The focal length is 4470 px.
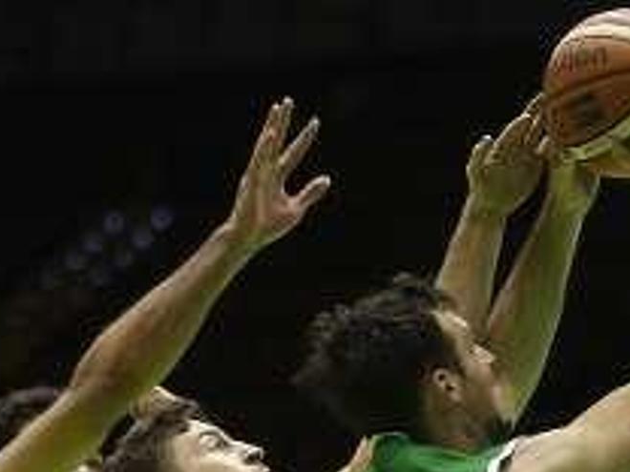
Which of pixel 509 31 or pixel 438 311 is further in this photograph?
pixel 509 31

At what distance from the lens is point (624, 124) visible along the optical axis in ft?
22.6

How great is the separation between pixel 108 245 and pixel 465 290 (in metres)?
14.3

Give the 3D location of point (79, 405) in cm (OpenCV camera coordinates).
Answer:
(-29, 21, 546)

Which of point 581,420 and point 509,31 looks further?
point 509,31

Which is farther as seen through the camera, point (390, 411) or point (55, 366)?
point (55, 366)

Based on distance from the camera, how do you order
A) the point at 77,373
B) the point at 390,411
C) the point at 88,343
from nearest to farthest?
1. the point at 77,373
2. the point at 390,411
3. the point at 88,343

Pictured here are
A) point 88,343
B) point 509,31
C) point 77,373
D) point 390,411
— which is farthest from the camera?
point 88,343

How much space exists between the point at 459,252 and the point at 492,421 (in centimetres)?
128

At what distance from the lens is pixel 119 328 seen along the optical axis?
5547 mm

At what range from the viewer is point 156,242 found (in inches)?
845

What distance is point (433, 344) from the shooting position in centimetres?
698

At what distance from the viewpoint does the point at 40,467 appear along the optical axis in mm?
5504

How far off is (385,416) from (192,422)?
43.2 inches

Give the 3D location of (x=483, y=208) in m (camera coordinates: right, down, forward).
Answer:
(0.31, -0.05, 8.16)

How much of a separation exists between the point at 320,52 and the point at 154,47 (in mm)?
705

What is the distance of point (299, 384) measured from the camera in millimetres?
6994

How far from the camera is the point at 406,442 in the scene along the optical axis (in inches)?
268

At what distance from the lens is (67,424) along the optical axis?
547cm

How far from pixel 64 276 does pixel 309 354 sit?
1487 cm

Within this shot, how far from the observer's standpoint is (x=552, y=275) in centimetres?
798

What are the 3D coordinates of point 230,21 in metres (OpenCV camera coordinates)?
(-0.35, -0.90, 18.77)

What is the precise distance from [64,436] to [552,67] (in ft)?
6.74
